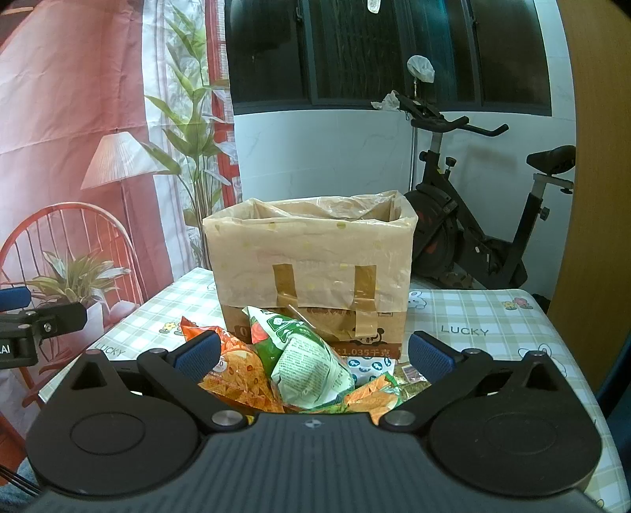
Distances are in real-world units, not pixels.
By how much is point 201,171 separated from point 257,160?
0.49 metres

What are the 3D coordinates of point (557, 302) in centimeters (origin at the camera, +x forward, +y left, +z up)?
(60.8, -69.0, -11.8)

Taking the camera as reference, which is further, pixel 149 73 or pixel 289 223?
pixel 149 73

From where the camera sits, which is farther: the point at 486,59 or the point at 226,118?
the point at 486,59

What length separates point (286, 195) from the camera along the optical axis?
141.2 cm

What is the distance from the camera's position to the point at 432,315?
526mm

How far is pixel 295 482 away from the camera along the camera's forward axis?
0.125 ft

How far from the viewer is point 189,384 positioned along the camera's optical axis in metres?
0.07

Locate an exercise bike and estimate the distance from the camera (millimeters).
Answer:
(473, 220), 1182 millimeters

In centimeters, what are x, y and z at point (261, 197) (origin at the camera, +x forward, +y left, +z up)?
(134.9, 24.1, 29.7)

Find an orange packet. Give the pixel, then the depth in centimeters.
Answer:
(232, 373), 28.8 centimeters

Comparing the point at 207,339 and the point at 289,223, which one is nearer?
the point at 207,339

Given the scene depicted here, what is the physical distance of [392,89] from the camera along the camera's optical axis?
1.62 m

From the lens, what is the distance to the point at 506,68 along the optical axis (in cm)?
102.4

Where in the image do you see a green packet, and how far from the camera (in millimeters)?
(303, 355), 289 millimeters

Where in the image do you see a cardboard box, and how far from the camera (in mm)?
(312, 272), 390 mm

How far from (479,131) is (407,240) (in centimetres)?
126.1

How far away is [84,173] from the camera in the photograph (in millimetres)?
483

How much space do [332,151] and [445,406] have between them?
152.5 cm

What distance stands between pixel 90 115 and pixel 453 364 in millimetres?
755

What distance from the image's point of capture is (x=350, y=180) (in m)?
1.55
